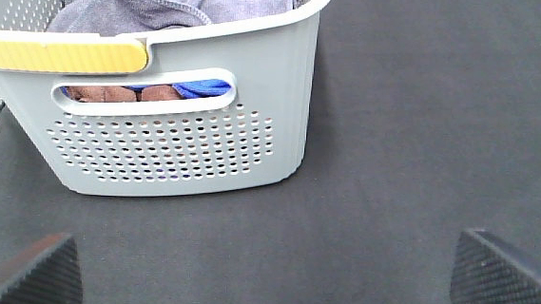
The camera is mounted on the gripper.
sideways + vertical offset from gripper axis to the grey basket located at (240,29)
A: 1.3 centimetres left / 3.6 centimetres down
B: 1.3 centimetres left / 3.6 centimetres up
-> B
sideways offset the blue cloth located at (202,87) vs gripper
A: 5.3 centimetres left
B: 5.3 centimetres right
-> A
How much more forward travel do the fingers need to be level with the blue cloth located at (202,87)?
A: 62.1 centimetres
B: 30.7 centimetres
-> B
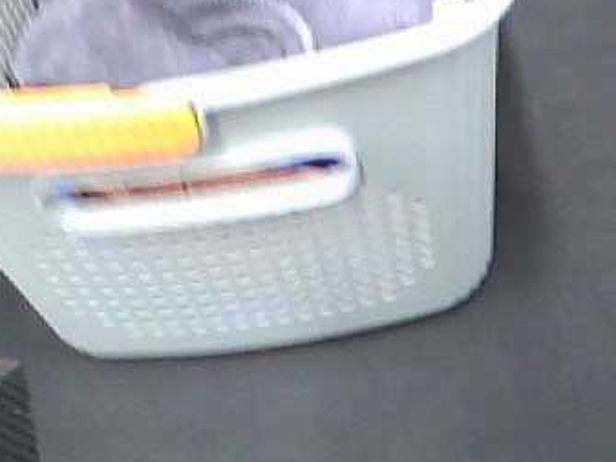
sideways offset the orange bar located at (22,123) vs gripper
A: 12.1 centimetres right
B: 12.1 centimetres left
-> B
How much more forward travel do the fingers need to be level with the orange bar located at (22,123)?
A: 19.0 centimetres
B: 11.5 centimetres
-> A
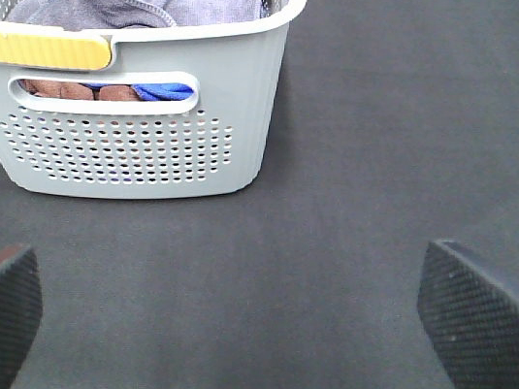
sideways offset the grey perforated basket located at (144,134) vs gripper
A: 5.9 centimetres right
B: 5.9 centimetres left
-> B
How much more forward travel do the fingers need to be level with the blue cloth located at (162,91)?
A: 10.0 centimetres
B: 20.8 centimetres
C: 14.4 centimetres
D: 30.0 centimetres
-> D
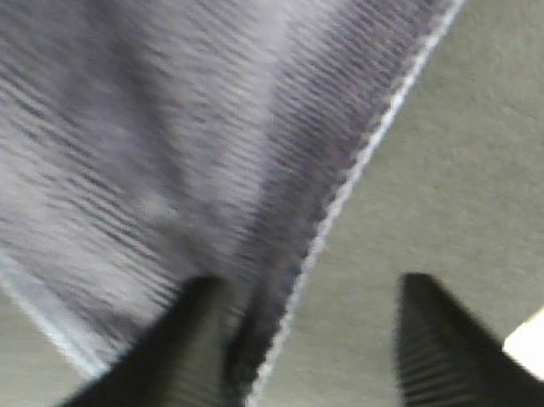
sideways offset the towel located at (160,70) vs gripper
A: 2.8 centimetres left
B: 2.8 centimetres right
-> A
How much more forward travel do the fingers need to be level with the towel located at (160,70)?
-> 1.7 centimetres
